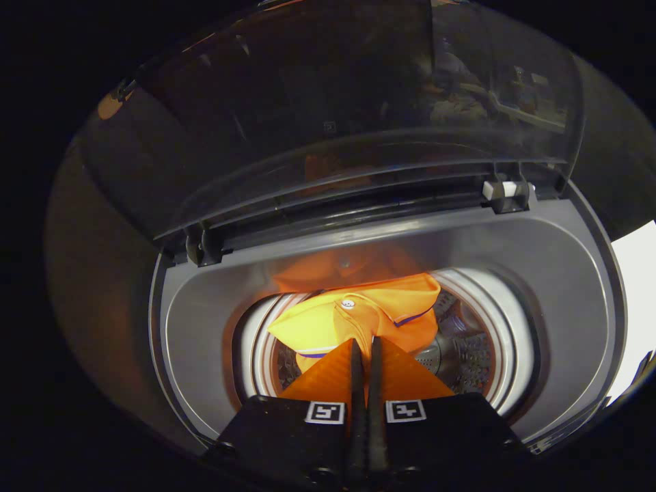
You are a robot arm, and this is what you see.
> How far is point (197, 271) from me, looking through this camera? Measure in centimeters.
Around 18.2 centimetres.
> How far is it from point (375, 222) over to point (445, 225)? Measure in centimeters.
I'd say 5.0 centimetres.
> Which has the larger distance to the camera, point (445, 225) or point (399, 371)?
Farther: point (445, 225)
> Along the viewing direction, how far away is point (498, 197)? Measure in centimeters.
About 12.3 centimetres.
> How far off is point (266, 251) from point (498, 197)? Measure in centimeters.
They're about 18.6 centimetres apart.
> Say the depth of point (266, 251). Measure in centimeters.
Close to 17.0 centimetres.
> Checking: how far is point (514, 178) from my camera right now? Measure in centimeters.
Roughly 11.8 centimetres from the viewpoint.
